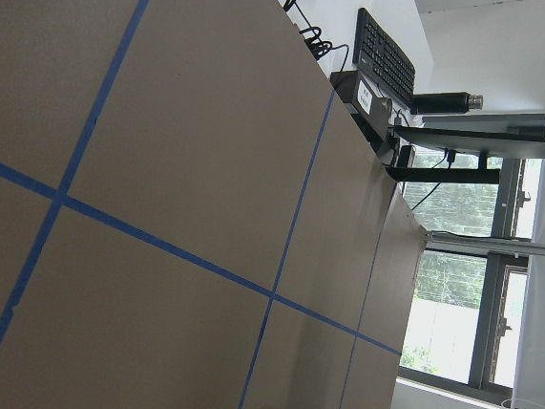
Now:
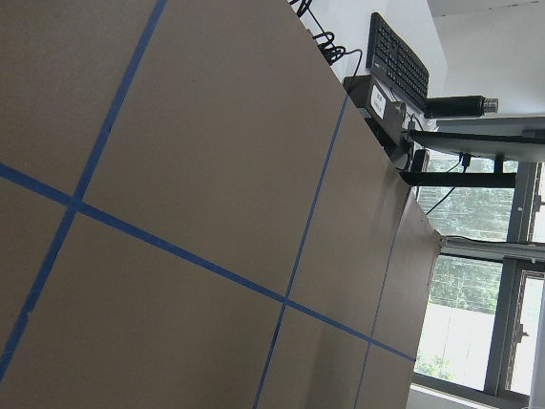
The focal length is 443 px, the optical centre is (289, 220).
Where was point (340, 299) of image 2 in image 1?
[326, 293]
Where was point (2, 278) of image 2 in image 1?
out of view
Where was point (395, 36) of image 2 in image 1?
[382, 32]
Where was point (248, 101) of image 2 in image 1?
[235, 95]
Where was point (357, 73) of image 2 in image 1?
[344, 68]
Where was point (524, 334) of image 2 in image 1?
[507, 328]
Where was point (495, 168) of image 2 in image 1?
[480, 164]
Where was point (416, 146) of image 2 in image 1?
[402, 142]
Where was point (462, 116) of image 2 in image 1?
[447, 112]
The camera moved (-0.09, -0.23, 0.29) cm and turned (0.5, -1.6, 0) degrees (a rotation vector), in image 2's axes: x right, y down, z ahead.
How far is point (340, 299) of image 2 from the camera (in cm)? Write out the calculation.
Match in image 1: (326, 293)
Lens distortion: small
Corrected for the turn = (326, 293) rotated by (-0.5, 1.6, 0) degrees = (339, 297)
Shift in y = 297 - 299 = -2 px, too small to triangulate
Depth: about 87.9 cm
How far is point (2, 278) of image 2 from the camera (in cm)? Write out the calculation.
Match in image 1: out of view, so can't triangulate
Depth: about 36.3 cm
